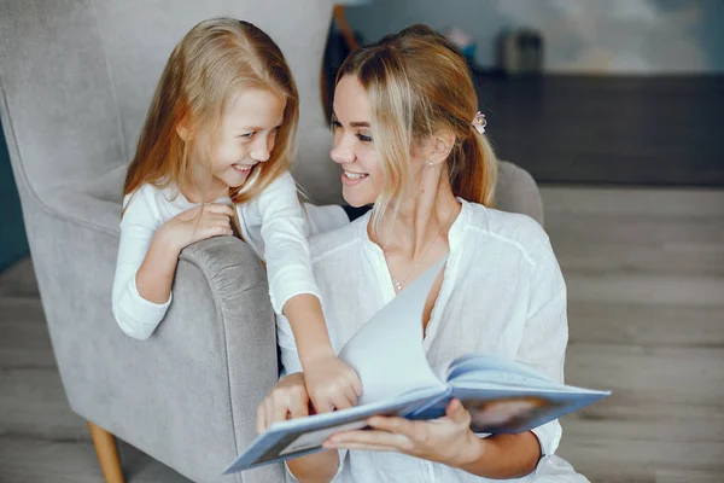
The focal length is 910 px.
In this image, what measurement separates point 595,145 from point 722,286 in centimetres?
155

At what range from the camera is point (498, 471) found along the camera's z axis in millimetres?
1263

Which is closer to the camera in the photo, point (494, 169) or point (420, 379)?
point (420, 379)

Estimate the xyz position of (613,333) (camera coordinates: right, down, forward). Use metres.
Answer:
(0.71, 0.26, 2.57)

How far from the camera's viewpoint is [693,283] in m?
2.86

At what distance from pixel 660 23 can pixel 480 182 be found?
438cm

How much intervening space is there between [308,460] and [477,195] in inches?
20.5

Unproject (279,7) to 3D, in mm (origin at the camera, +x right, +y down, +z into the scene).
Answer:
(-190, -536, 2088)

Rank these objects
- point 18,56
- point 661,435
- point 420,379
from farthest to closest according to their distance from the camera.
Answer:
point 661,435 > point 18,56 > point 420,379

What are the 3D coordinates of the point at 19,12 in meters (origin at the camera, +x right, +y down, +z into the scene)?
(-0.62, -0.41, 1.64)

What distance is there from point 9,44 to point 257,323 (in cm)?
71

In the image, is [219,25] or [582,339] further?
[582,339]

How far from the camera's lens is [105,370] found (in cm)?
165

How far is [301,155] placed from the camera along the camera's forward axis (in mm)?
2035

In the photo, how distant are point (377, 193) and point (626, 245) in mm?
2015

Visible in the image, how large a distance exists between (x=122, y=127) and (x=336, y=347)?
29.2 inches

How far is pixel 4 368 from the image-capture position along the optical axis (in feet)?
8.06

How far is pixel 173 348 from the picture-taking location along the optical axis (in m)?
1.47

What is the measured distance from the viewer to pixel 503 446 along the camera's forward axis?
4.13 ft

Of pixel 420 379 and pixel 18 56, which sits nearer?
pixel 420 379

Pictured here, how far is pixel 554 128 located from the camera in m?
4.60

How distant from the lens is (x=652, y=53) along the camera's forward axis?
554cm

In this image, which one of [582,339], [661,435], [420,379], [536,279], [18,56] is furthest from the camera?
[582,339]
